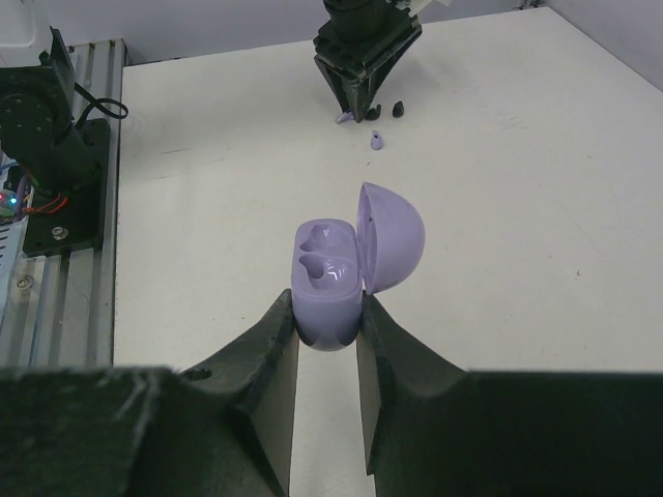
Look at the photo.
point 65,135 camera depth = 38.0 cm
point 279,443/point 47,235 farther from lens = point 47,235
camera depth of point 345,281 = 11.9 cm
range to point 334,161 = 45.7 cm
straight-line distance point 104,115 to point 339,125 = 30.0 cm
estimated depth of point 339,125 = 49.4 cm
